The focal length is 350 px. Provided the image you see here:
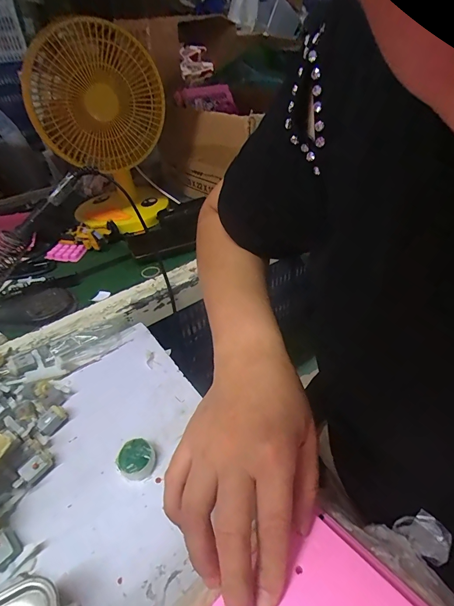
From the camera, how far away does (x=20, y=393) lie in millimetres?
391

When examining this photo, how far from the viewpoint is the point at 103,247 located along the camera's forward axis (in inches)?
25.29

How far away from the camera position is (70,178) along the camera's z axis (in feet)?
1.457

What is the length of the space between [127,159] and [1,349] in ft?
1.293

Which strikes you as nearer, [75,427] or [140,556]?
[140,556]

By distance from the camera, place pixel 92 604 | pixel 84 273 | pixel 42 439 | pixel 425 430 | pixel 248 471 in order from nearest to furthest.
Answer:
pixel 248 471 → pixel 92 604 → pixel 42 439 → pixel 425 430 → pixel 84 273

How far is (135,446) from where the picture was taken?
32.3 centimetres

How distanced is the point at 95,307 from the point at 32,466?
22.4 centimetres

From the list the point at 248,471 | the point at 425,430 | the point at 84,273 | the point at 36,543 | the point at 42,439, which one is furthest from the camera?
the point at 84,273

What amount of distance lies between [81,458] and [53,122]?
1.627 feet

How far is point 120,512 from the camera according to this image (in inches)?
11.66

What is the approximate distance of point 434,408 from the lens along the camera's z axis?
39.8cm

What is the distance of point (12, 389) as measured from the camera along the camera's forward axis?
0.388 meters

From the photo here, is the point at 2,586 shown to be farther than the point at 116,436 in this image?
No

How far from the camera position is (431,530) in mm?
245

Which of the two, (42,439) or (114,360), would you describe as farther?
(114,360)

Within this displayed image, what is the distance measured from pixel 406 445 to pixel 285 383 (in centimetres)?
25.2

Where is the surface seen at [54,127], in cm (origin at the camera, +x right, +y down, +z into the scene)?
(-27.1, -27.6, 54.7)

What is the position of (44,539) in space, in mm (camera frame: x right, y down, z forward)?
(-149, 193, 284)

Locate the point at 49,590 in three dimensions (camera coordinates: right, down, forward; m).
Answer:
(-0.117, 0.189, 0.230)

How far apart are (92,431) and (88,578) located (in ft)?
0.408

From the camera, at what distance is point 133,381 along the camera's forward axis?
40.4 cm

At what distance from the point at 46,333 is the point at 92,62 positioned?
43.5cm
